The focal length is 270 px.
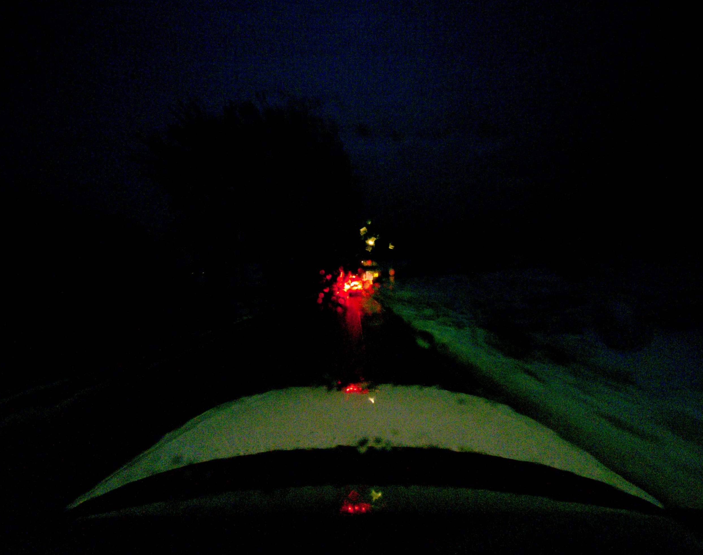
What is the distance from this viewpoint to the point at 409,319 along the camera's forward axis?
32.0 feet

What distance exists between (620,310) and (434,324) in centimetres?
708

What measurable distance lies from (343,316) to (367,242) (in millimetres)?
39809

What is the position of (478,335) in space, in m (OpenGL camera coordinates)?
(3.18, -1.44, -6.79)

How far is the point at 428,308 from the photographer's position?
47.5ft

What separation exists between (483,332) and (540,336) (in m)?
1.52

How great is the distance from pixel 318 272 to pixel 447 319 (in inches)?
1658

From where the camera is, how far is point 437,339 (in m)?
6.34

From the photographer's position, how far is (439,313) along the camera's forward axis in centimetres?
1148

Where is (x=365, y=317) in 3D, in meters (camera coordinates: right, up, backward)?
(0.54, -1.54, -10.54)

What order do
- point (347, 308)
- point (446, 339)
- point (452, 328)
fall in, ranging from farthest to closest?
point (347, 308) → point (452, 328) → point (446, 339)

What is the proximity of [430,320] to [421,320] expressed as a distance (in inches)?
11.2

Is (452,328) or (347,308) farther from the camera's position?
(347,308)

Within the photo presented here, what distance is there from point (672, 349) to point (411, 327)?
17.6 feet

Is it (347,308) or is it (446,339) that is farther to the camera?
(347,308)

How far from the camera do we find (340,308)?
1463 cm

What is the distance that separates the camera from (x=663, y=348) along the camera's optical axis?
5483 mm

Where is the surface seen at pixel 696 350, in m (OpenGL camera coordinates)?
(6.70, -1.40, -5.23)

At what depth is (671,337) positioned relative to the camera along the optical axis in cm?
595

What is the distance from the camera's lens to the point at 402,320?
9.55 meters

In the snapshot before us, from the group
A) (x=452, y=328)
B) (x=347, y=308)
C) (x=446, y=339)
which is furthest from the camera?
(x=347, y=308)

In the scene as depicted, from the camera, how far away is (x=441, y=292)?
30.1m
